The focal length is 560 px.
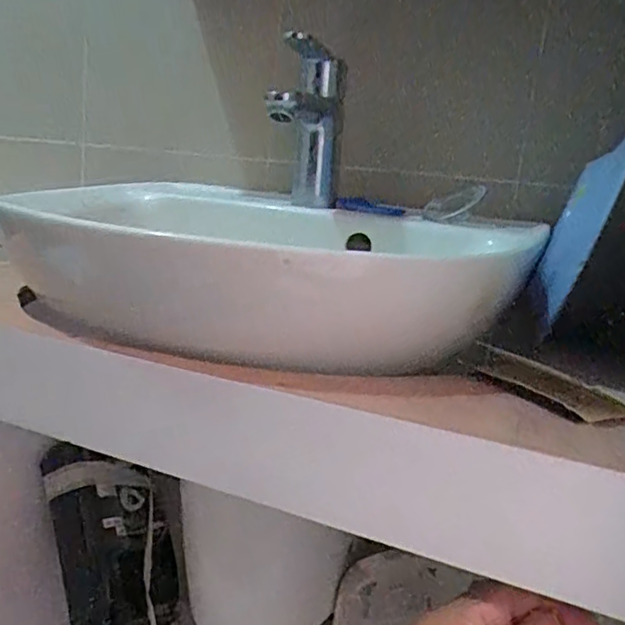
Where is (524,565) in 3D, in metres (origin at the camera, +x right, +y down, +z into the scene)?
(0.102, 0.122, 0.269)

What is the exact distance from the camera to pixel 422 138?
1.989 ft

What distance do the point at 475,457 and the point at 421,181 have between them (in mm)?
437

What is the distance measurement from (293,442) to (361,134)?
0.388 m

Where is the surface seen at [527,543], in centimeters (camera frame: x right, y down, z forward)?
(10.3, 11.1, 26.6)

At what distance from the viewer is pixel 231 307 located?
325mm

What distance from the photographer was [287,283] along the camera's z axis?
0.313 meters

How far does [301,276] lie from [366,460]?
105 mm

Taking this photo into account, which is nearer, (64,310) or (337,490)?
(337,490)

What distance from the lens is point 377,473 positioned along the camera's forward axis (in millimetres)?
291

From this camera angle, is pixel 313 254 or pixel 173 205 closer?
pixel 313 254

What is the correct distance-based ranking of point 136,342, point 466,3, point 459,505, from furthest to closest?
point 466,3
point 136,342
point 459,505

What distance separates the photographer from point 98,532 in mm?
668

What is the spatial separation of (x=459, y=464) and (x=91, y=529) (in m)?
0.551

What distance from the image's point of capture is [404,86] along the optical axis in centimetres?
56.0

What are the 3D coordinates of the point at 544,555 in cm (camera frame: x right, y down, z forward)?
(11.0, 11.5, 26.4)

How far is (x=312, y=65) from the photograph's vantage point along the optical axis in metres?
0.530

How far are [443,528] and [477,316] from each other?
158 millimetres

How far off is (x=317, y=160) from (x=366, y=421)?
379 mm

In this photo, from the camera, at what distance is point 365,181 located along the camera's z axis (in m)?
0.629

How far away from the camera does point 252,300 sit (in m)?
0.322

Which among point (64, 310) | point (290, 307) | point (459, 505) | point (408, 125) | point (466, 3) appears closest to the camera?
point (459, 505)

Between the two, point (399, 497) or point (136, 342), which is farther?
point (136, 342)
